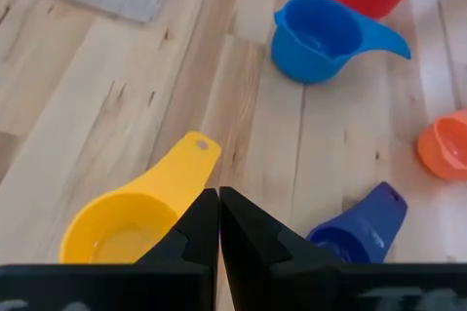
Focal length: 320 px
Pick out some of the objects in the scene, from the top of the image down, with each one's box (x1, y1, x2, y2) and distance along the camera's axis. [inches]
- yellow measuring cup: [59, 133, 221, 263], 8.5 in
- dark blue measuring cup: [307, 182, 408, 263], 9.2 in

